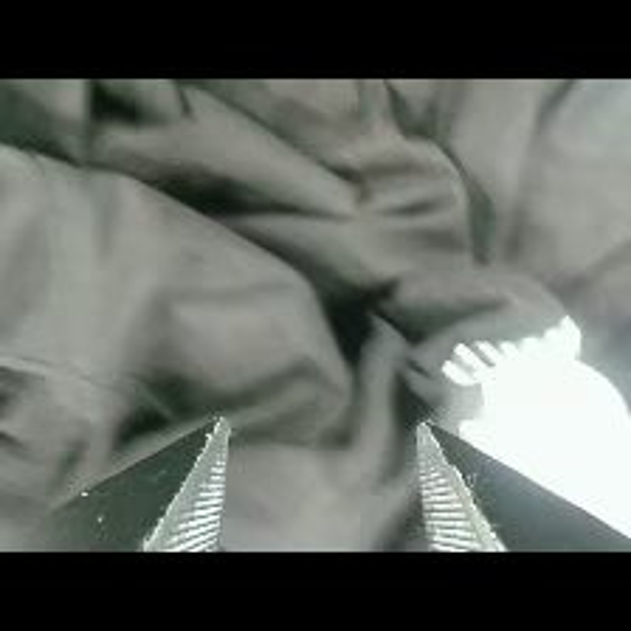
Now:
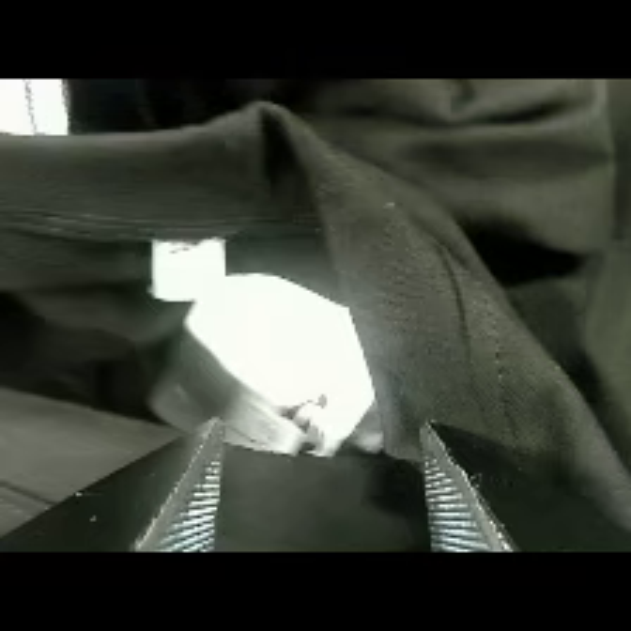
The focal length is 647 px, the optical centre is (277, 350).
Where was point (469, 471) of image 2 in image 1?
on the gripper
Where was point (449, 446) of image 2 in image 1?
on the gripper
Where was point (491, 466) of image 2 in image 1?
on the gripper
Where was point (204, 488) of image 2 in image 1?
moved
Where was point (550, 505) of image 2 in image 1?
on the gripper
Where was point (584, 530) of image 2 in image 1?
on the gripper
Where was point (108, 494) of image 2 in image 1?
on the gripper
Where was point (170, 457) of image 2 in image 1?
on the gripper
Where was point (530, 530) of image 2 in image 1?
on the gripper
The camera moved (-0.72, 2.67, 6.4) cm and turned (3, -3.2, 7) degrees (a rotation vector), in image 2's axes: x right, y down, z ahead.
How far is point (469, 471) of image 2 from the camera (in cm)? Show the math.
Match in image 1: it moves with the camera, so can't triangulate
Estimated depth ≈ 14.1 cm
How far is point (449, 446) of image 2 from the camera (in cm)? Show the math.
Match in image 1: it moves with the camera, so can't triangulate
Estimated depth ≈ 15.1 cm
